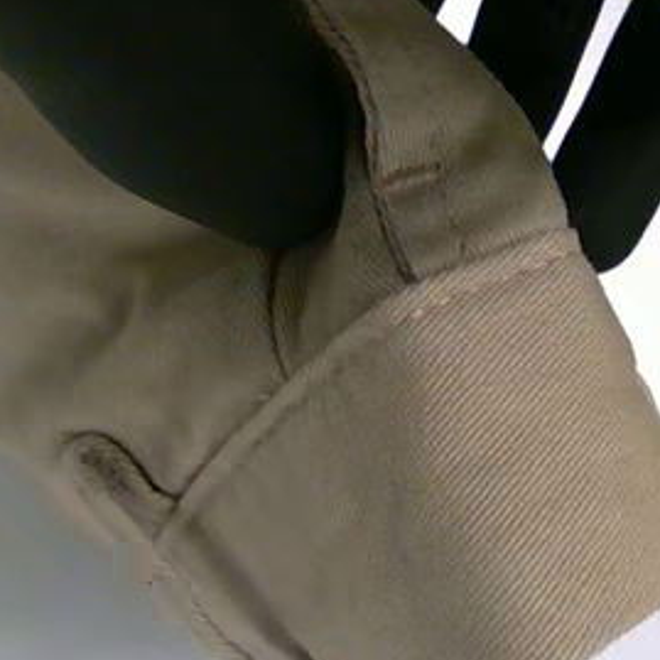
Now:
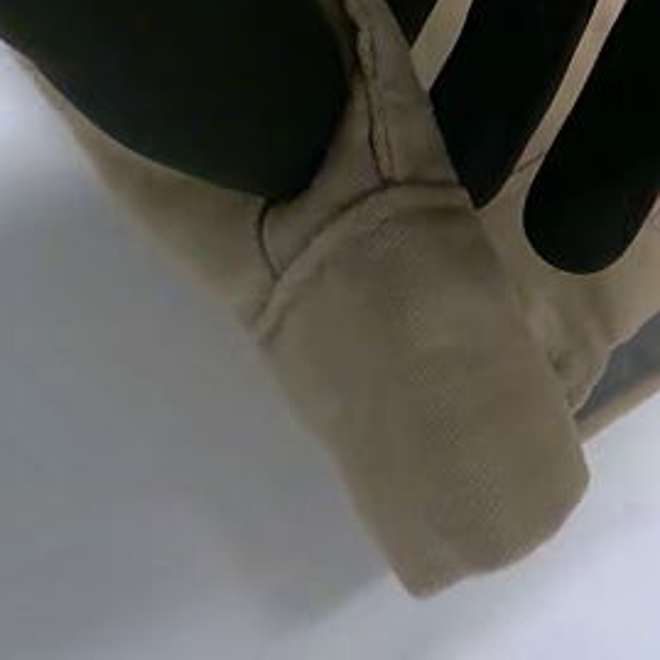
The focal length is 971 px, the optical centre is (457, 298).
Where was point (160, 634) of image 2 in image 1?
out of view
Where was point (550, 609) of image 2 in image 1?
out of view
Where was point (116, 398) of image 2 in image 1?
out of view
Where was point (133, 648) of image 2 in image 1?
out of view
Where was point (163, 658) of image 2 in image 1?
out of view
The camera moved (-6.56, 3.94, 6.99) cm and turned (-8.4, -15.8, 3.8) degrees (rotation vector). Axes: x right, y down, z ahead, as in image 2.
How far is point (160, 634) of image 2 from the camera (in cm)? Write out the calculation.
In image 1: out of view, so can't triangulate
Depth ≈ 16.9 cm
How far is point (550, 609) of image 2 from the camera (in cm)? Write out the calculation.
In image 1: out of view, so can't triangulate
Depth ≈ 20.4 cm
